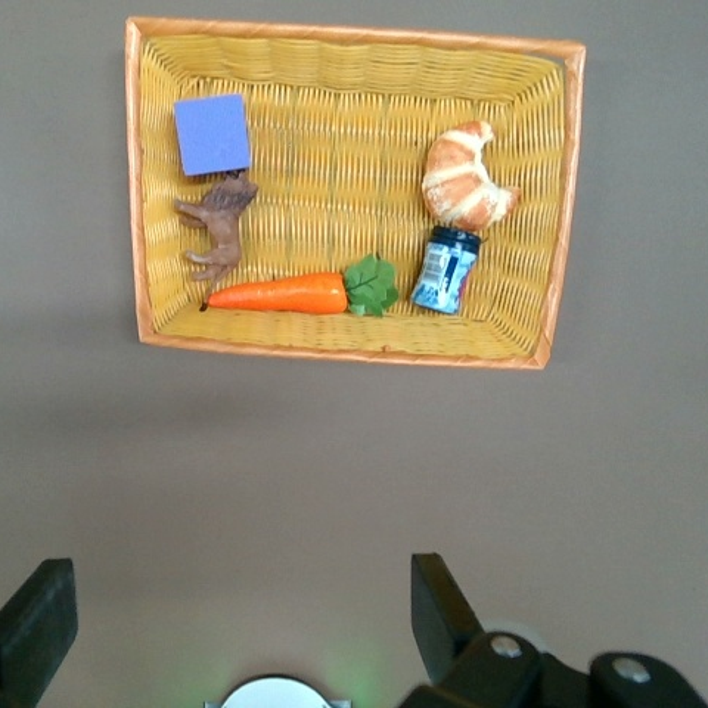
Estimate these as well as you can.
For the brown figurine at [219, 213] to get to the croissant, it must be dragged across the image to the right.
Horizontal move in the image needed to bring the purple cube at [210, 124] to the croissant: right.
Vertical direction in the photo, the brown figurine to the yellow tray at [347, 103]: up.
